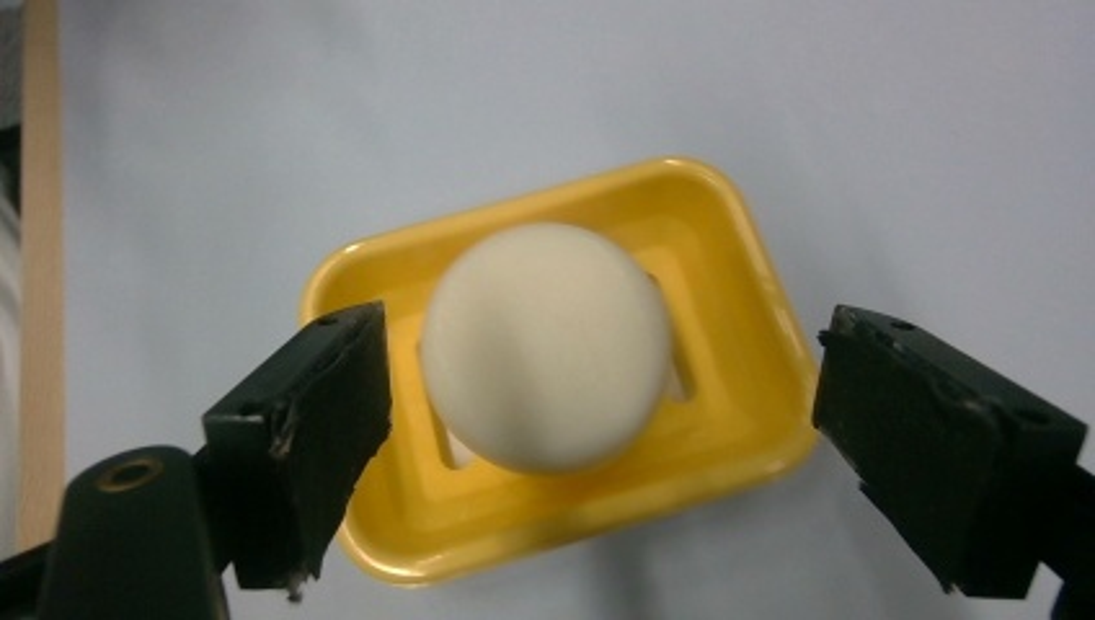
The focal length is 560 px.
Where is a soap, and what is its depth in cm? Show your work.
Pixel: (546, 342)
Opposite edges: (422, 347), (670, 347)
Apparent size = 670 − 422 = 248 px
Physical size ≈ 6.1 cm
Depth = focal length × physical size / apparent size = 560 × 6.1 / 248 = 13.8 cm
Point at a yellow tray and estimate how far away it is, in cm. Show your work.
Pixel: (442, 520)
Opposite edges: (506, 202), (599, 530)
Apparent size = √((599 − 506)² + (530 − 202)²) = 341 px
Physical size ≈ 9.1 cm
Depth = focal length × physical size / apparent size = 560 × 9.1 / 341 = 14.9 cm
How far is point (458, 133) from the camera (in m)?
0.211
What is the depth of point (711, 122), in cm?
20.9
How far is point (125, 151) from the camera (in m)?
0.214
